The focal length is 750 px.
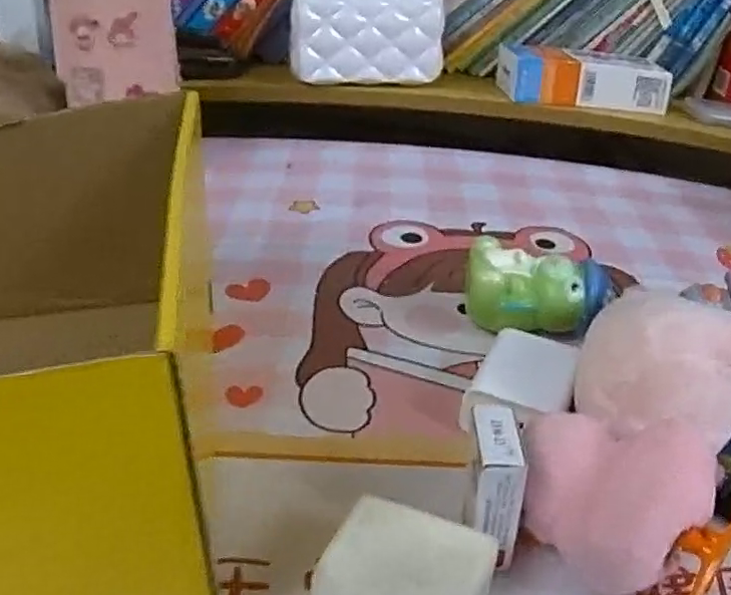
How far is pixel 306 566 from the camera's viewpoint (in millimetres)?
256

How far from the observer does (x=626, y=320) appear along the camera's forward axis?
282 millimetres

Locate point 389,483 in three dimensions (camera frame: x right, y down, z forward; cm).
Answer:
(1.0, 7.4, 29.4)

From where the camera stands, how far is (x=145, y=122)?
1.118ft

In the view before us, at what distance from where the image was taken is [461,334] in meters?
0.385

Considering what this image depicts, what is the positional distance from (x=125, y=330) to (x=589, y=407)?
23.2cm

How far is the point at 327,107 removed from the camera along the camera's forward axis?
640 mm

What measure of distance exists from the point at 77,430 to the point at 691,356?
21.1 cm

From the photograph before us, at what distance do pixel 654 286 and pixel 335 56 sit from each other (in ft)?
1.035

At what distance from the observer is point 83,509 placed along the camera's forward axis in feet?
0.610

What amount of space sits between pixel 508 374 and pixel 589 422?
6.0 centimetres

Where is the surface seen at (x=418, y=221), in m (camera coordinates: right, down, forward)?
(0.035, -0.051, 0.493)

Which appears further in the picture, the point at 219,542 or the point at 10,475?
the point at 219,542

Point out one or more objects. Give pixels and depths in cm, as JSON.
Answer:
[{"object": "white foam cube", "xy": [404, 593], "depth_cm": 22.0}, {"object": "pink plush toy", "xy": [644, 431], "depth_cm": 26.0}, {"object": "white purse", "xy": [367, 30], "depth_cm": 58.9}, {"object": "green frog toy", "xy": [523, 284], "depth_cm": 36.8}, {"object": "small white carton", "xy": [496, 483], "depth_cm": 23.3}]

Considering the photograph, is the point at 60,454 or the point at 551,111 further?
the point at 551,111

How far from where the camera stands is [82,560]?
7.76 inches

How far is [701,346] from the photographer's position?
0.261 m

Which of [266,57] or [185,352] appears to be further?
[266,57]
